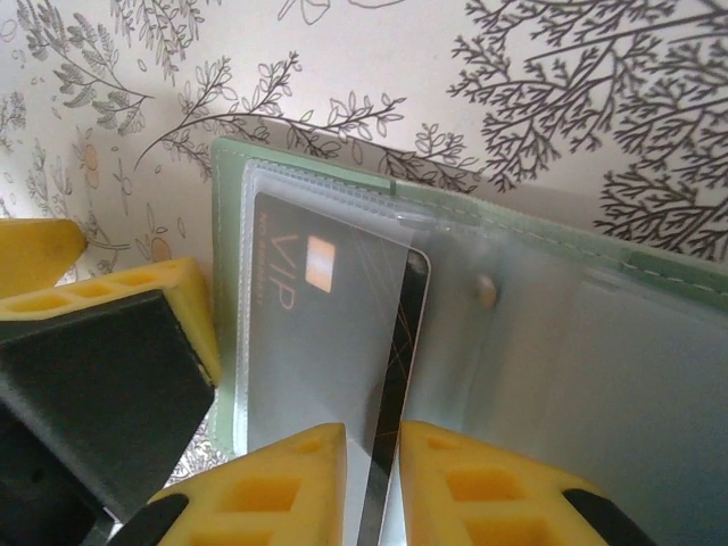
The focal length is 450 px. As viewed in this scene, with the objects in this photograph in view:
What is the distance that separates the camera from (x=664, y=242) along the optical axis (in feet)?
0.23

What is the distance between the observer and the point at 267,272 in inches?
4.93

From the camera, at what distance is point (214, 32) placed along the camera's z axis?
0.12 meters

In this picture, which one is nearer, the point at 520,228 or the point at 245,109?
the point at 520,228

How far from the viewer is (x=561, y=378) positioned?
0.08 meters

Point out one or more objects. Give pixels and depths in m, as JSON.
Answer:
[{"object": "grey-green card holder", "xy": [592, 364], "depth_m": 0.079}, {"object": "black credit card", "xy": [324, 342], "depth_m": 0.116}]

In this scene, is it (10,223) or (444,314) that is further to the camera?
(10,223)

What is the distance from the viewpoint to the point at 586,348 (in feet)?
0.26

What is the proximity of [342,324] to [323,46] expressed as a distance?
66mm

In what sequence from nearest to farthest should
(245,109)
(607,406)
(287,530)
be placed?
(287,530)
(607,406)
(245,109)

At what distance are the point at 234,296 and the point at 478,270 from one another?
0.260ft

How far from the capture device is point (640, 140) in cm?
6.9

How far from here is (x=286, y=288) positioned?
0.400 ft

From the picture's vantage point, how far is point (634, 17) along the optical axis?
0.220ft

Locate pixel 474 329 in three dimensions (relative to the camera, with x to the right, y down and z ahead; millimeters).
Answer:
(22, 12, 91)

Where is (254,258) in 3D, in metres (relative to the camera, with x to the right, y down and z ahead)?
(-0.033, -0.004, 0.128)

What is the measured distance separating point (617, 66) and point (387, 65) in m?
0.04

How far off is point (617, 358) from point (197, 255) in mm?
124
